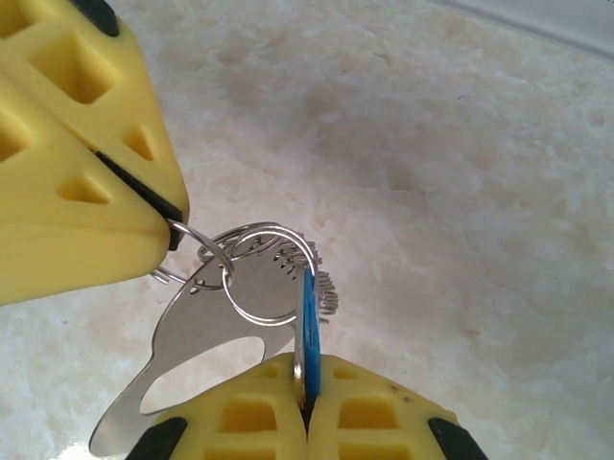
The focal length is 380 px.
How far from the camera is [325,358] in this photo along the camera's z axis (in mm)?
88

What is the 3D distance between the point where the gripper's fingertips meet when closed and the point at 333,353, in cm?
20.9

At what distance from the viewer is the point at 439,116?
386 millimetres

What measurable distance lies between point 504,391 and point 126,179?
0.301m

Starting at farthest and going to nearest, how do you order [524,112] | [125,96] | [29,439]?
1. [524,112]
2. [29,439]
3. [125,96]

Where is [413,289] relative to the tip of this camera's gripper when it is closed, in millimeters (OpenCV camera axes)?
(86, 11, 217)

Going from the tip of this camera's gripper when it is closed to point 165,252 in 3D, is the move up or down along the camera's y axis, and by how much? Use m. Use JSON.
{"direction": "up", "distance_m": 0.032}

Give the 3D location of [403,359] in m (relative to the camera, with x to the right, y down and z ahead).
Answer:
(0.073, 0.096, 0.287)

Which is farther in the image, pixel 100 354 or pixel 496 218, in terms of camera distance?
pixel 496 218

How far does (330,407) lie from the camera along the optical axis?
0.220ft

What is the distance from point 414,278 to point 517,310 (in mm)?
83

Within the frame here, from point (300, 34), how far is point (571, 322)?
41.2 centimetres

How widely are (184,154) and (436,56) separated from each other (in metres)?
0.299

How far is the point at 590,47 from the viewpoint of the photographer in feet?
1.373

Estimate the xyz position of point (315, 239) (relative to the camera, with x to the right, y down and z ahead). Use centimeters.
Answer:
(0.7, 0.5, 33.6)

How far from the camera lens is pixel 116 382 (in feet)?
0.962

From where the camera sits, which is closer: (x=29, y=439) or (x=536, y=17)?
(x=29, y=439)

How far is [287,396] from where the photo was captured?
0.233 ft

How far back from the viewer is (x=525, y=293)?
30.2cm

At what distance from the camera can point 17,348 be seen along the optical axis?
0.311 meters

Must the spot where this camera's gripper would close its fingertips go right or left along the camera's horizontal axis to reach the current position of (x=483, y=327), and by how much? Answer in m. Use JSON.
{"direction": "right", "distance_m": 0.137}

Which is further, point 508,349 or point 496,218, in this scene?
point 496,218

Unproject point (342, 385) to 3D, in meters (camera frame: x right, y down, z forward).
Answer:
(0.007, 0.030, 0.075)

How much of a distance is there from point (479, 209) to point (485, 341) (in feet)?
0.384

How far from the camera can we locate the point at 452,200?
34.3 centimetres

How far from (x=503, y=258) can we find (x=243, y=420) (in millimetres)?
303

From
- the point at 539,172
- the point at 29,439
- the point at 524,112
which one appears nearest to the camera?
the point at 29,439
